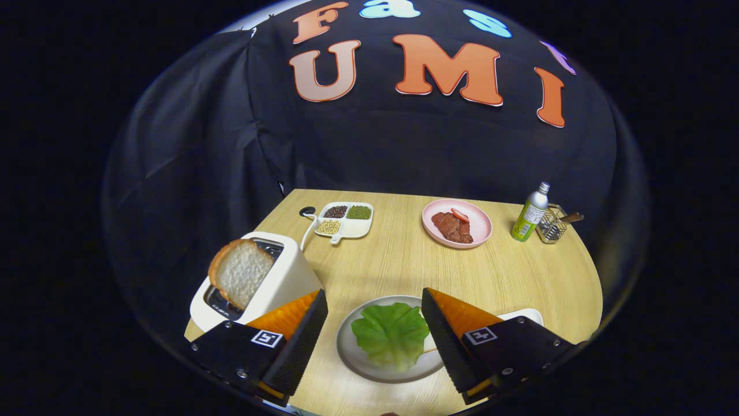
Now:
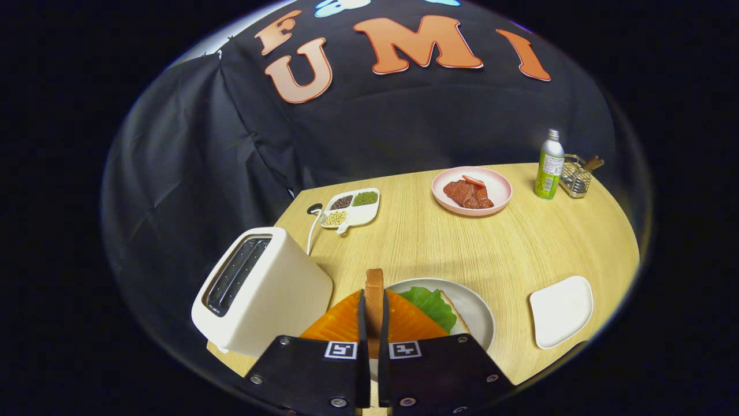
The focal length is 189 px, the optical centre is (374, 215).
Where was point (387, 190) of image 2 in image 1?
[379, 208]
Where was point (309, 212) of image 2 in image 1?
[301, 214]
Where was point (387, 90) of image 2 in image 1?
[402, 110]
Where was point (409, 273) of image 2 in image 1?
[393, 289]
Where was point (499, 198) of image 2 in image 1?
[479, 235]
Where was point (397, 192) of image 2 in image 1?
[389, 211]
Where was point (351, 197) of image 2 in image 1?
[345, 208]
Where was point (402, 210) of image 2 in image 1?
[391, 230]
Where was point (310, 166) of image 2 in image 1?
[305, 164]
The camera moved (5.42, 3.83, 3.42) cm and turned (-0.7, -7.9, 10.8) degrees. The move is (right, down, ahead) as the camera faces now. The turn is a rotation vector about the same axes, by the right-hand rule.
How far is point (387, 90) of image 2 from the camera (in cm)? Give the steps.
Match in image 1: (402, 110)
Lens distortion: too large to triangulate
Depth by eye ≈ 50.2 cm
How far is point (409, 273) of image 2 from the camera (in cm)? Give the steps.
Match in image 1: (393, 289)
Lens distortion: too large to triangulate
Depth by eye ≈ 31.0 cm
